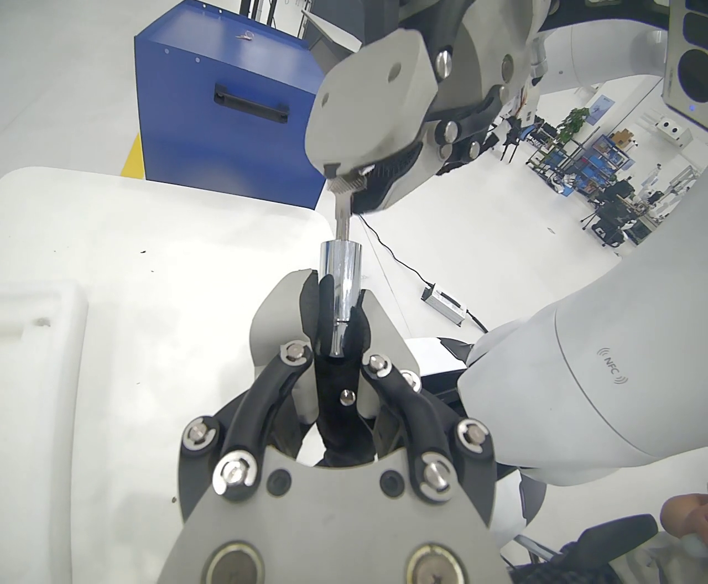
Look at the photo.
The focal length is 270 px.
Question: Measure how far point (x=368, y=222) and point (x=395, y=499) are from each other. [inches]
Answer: 76.5 in

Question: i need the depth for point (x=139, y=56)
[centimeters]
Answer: 40.4 cm

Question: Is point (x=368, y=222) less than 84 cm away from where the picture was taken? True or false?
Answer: false

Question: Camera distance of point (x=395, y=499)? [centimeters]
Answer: 5.4 cm

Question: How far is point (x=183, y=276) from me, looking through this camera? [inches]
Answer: 16.0 in

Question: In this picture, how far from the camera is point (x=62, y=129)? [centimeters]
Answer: 126.9 cm

